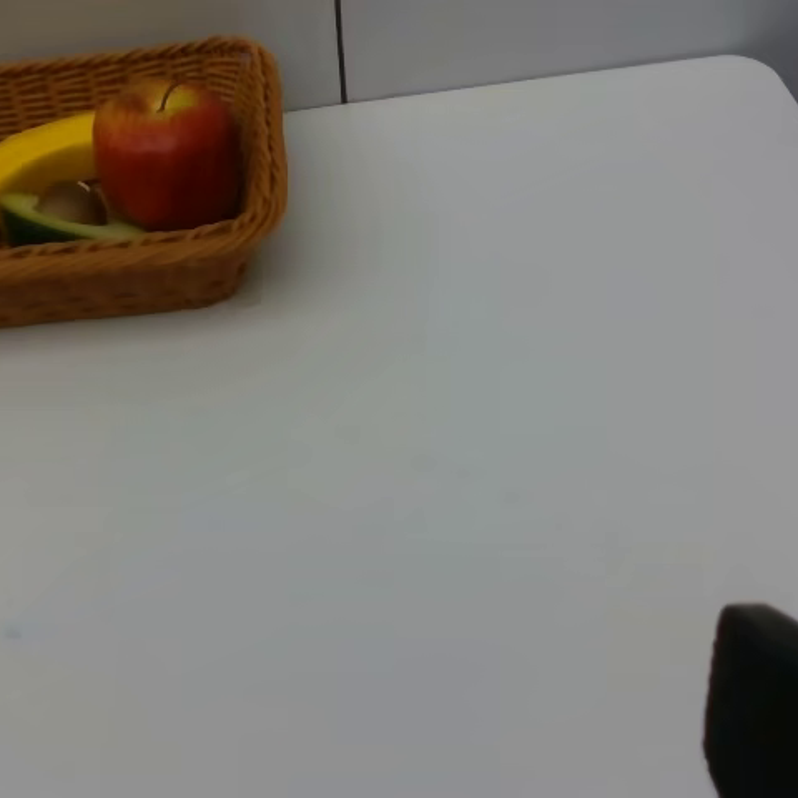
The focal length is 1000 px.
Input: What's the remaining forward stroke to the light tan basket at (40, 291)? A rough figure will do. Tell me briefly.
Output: The light tan basket at (40, 291) is 39 cm ahead.
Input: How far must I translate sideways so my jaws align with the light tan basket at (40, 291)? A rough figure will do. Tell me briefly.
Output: 13 cm to the left.
